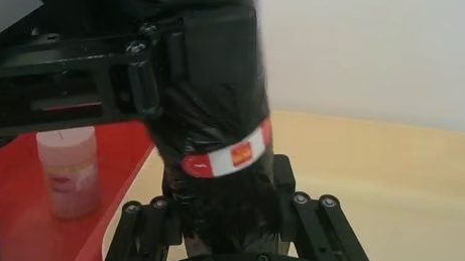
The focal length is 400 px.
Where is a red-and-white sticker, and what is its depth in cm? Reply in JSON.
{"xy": [230, 159], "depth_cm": 12.2}
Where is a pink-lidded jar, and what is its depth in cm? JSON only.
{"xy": [69, 149], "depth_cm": 32.9}
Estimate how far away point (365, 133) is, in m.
0.41
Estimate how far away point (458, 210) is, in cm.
39.4
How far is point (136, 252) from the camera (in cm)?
13.2
